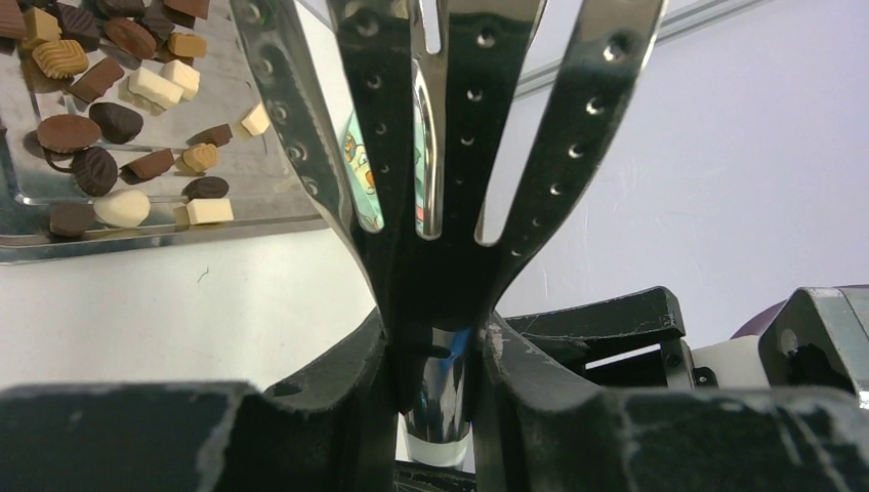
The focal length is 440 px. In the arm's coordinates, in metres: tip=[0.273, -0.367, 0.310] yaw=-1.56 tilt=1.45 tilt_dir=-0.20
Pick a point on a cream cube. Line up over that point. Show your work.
Cream cube: pixel (179, 72)
Going straight down, the gripper lands at: (46, 377)
Error right in the image: about 0.008 m
Error up in the image: about 0.265 m
Image right, in the arm's axes = (cos(yaw), sin(yaw)) = (cos(-1.56), sin(-1.56)) = (0.011, -1.000)
Image up, in the arm's axes = (-sin(yaw), cos(yaw)) = (1.000, 0.011)
Move = error right * image right + error up * image up = 0.008 * (0.011, -1.000) + 0.265 * (1.000, 0.011) = (0.265, -0.005) m
New position = tip + move = (0.273, -0.367) + (0.265, -0.005) = (0.538, -0.372) m
Length of the move = sqrt(0.265^2 + (-0.005)^2) = 0.265 m
Already lined up (within 0.02 m)? 0.265 >= 0.02, so no
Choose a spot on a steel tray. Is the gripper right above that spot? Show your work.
Steel tray: pixel (273, 207)
Going straight down, the gripper lands at: (46, 377)
Error right in the image: about 0.138 m
Error up in the image: about 0.194 m
Image right, in the arm's axes = (cos(yaw), sin(yaw)) = (cos(-1.56), sin(-1.56)) = (0.011, -1.000)
Image up, in the arm's axes = (-sin(yaw), cos(yaw)) = (1.000, 0.011)
Move = error right * image right + error up * image up = 0.138 * (0.011, -1.000) + 0.194 * (1.000, 0.011) = (0.196, -0.136) m
New position = tip + move = (0.273, -0.367) + (0.196, -0.136) = (0.469, -0.503) m
Length of the move = sqrt(0.196^2 + (-0.136)^2) = 0.239 m
Lined up (within 0.02 m)? 0.239 >= 0.02, so no
